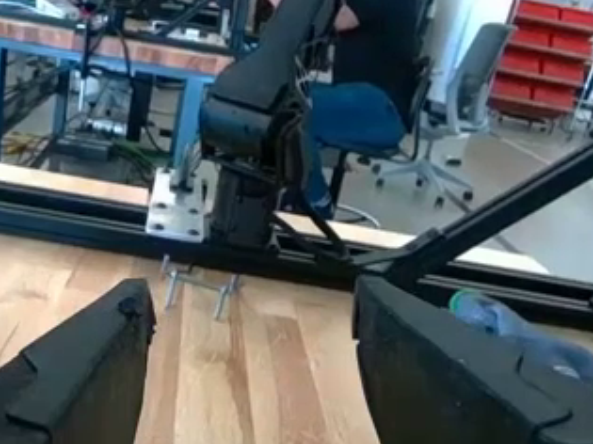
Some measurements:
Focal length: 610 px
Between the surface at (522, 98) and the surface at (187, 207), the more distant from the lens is the surface at (522, 98).
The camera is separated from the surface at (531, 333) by 44.8 centimeters.
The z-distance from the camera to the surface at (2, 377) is 6.5 centimeters.
